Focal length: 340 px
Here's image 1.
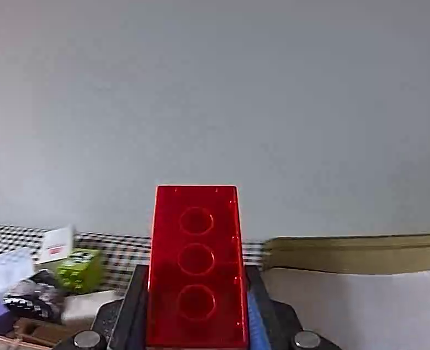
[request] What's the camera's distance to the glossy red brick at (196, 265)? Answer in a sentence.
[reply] I'd say 4.4 in.
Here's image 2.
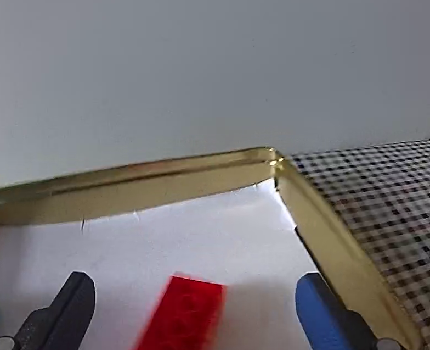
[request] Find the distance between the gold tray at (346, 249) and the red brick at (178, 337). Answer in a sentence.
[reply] I get 3.9 in.
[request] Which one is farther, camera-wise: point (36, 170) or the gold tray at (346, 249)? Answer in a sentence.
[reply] Point (36, 170) is deeper.
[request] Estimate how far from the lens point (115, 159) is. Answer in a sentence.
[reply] I'd estimate 12.7 in.
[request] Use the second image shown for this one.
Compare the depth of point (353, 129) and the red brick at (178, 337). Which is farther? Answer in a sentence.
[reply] Point (353, 129) is farther.
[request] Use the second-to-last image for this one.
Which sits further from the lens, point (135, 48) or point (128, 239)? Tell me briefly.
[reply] Looks like point (128, 239).
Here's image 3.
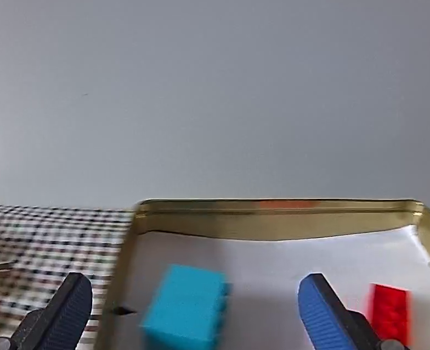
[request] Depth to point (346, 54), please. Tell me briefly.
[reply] Maybe 12.8 in.
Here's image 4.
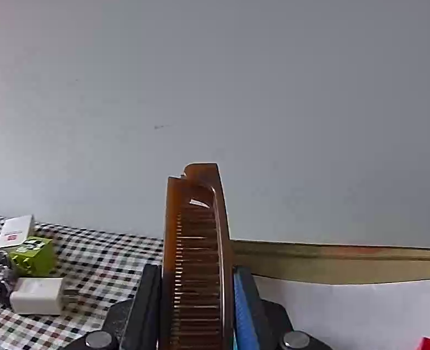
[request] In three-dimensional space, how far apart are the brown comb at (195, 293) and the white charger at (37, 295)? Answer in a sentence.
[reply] It's about 8.7 in.
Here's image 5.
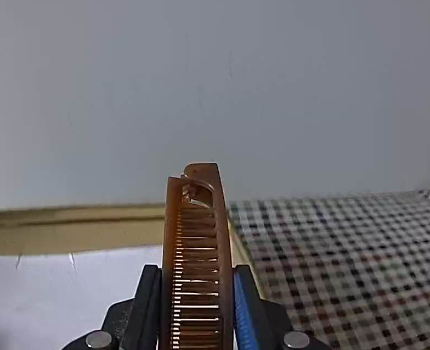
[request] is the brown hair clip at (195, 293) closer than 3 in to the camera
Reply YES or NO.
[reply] NO
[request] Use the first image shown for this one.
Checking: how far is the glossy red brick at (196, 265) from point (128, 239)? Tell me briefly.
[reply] Around 12.6 in.
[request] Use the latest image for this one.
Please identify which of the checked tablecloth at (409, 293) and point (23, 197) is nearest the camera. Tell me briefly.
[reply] The checked tablecloth at (409, 293), it seems.
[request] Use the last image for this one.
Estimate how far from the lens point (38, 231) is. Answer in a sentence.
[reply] It's roughly 8.7 in from the lens.
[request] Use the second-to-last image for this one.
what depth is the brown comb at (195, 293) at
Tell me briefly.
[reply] About 4.3 in from the camera.
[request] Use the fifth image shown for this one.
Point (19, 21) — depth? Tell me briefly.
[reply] 8.6 in, roughly.
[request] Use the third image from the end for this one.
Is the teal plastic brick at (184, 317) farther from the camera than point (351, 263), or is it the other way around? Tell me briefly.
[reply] Point (351, 263), I'd say.
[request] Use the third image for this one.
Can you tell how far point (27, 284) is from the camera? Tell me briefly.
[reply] About 9.8 in from the camera.
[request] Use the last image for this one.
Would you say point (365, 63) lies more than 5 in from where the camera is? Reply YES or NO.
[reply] YES
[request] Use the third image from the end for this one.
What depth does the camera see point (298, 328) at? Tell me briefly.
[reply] 8.4 in, roughly.
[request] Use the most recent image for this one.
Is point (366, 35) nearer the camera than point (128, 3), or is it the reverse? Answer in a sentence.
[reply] Point (128, 3) is nearer.
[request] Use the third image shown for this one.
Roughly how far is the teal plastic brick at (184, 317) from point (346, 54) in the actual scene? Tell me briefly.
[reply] approx 11.9 in
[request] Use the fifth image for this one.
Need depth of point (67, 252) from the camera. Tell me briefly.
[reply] Somewhere near 9.1 in.
